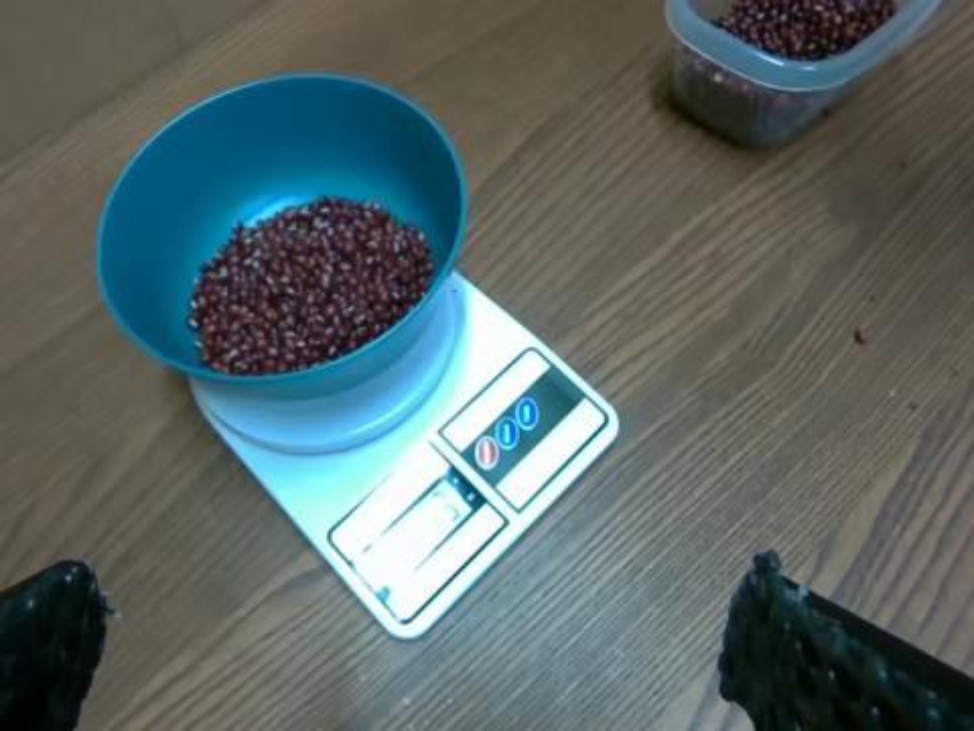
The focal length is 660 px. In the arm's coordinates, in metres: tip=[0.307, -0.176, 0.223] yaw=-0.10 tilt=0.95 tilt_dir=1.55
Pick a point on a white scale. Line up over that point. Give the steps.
White scale: at (414, 466)
Spot straight below the gripper: (469, 678)
Gap right in the picture: about -0.024 m
Gap up in the picture: about 0.092 m
Picture right, in the arm's axes = (cos(yaw), sin(yaw)) = (cos(-0.10), sin(-0.10)) = (0.995, -0.100)
Picture up, in the arm's axes = (-sin(yaw), cos(yaw)) = (0.100, 0.995)
Move = gap right * picture right + gap up * picture up = -0.024 * (0.995, -0.100) + 0.092 * (0.100, 0.995) = (-0.015, 0.094) m
New position = tip + move = (0.307, -0.176) + (-0.015, 0.094) = (0.292, -0.082) m
Length of the move = sqrt((-0.015)^2 + 0.094^2) = 0.095 m
Lined up to begin with (within 0.02 m)? 0.095 >= 0.02, so no
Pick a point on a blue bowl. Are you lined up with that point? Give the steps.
Blue bowl: at (297, 139)
Spot straight below the gripper: (469, 678)
Gap right in the picture: about -0.085 m
Gap up in the picture: about 0.257 m
Picture right, in the arm's axes = (cos(yaw), sin(yaw)) = (cos(-0.10), sin(-0.10)) = (0.995, -0.100)
Picture up, in the arm's axes = (-sin(yaw), cos(yaw)) = (0.100, 0.995)
Move = gap right * picture right + gap up * picture up = -0.085 * (0.995, -0.100) + 0.257 * (0.100, 0.995) = (-0.059, 0.264) m
New position = tip + move = (0.307, -0.176) + (-0.059, 0.264) = (0.248, 0.088) m
Length of the move = sqrt((-0.059)^2 + 0.264^2) = 0.271 m
Lined up (within 0.02 m)? 0.271 >= 0.02, so no
